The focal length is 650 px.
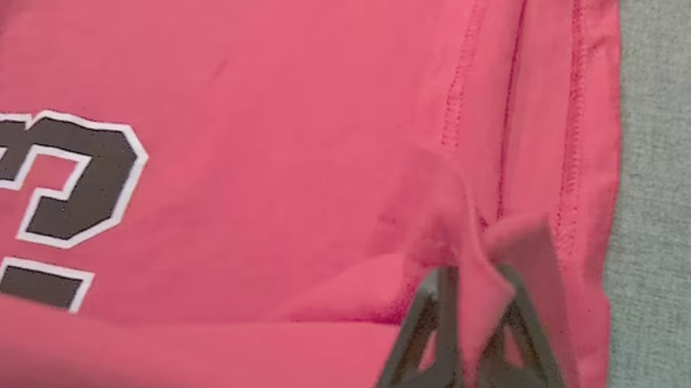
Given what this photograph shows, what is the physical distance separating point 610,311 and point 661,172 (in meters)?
0.046

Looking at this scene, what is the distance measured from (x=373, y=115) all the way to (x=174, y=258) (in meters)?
0.071

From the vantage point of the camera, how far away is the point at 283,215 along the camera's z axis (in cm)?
19.4

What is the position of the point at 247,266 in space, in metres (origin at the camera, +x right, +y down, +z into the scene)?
(-0.027, 0.020, 0.188)

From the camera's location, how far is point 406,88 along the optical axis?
207mm

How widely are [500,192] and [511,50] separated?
0.167 ft

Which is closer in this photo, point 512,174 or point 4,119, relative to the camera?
point 512,174

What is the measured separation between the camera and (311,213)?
0.192 m

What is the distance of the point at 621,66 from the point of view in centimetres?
20.0

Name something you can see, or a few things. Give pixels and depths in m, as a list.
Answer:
- garment (207,35): 0.238 m

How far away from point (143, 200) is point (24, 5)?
10.5 cm

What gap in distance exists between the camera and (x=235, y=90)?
22.1 centimetres

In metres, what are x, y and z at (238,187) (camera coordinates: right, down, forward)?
(-0.031, -0.002, 0.202)

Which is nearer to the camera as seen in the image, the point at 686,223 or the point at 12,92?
the point at 686,223

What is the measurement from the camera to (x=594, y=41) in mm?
204

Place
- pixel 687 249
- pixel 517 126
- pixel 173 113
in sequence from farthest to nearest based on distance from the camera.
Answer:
pixel 173 113 > pixel 517 126 > pixel 687 249

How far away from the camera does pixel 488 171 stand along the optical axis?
7.11 inches

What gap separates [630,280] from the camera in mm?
165
